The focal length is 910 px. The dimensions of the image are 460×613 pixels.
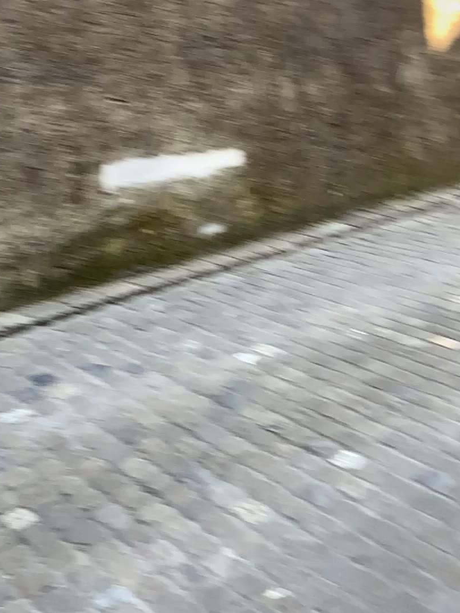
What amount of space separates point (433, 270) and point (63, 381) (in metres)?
2.09

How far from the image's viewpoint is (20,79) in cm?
350

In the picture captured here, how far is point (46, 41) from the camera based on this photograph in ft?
11.7

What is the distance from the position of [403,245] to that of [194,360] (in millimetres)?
1925

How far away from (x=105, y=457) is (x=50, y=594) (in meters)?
0.60

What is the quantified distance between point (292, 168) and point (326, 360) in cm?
180

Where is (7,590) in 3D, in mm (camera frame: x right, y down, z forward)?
(-506, 644, 2085)

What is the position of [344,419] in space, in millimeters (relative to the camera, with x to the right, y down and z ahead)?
(359, 357, 2942)

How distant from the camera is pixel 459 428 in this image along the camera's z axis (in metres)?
2.93

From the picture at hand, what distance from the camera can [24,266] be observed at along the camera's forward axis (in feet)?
12.1

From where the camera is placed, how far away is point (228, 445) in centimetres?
275

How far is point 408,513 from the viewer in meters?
2.47

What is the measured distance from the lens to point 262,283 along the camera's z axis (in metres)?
4.22

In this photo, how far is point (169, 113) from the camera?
13.6ft

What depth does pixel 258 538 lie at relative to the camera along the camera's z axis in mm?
2331

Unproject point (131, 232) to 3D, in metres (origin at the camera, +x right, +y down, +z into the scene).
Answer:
(-0.45, -0.33, 4.09)
